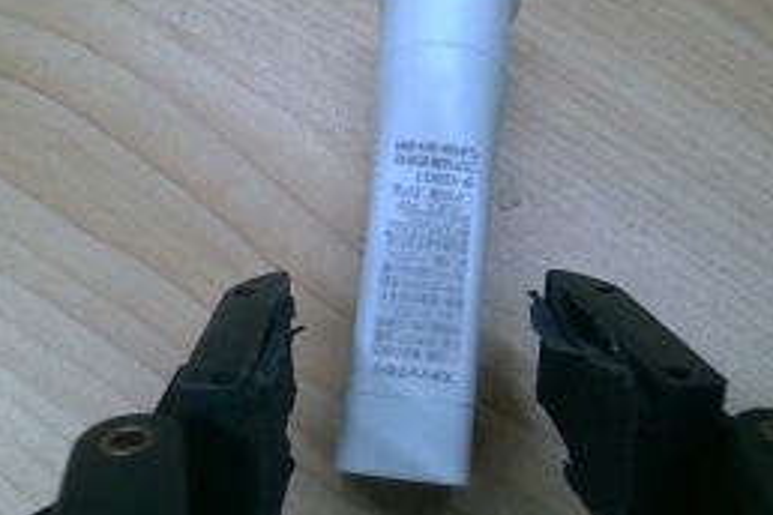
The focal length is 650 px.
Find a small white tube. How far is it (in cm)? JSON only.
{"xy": [426, 202], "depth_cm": 10.3}
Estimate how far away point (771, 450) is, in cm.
6.3
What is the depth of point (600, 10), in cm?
13.9
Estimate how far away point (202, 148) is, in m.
0.131
